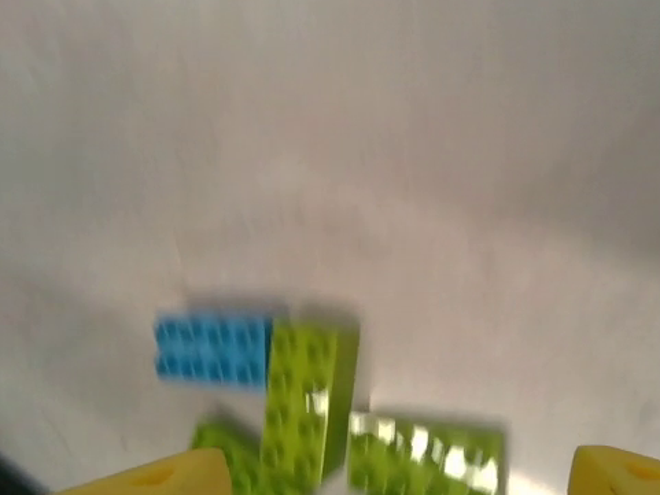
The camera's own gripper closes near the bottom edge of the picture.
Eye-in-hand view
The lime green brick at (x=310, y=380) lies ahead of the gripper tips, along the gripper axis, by 4 inches.
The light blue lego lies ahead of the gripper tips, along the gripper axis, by 5 inches.
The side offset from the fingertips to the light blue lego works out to 3 inches left.
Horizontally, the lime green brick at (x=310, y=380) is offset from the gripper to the left.
